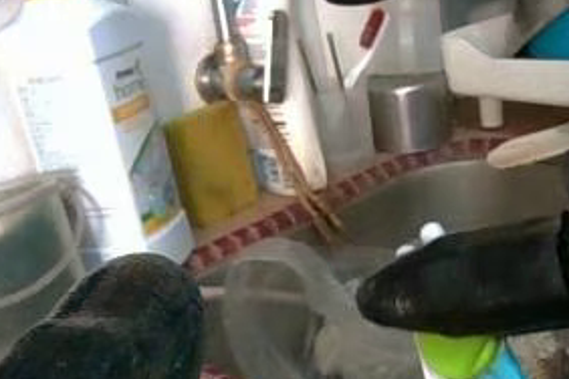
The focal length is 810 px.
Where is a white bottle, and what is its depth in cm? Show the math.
Pixel: (75, 53)
Edges: (27, 132), (151, 96)
Span in the image = √((151 - 27)² + (132 - 96)²) = 129 px
True span ≈ 8.4 cm
Depth = focal length × true span / span in the image = 810 × 8.4 / 129 = 52.7 cm
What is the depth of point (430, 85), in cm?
78.8
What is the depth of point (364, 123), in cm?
75.9
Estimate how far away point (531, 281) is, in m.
0.208
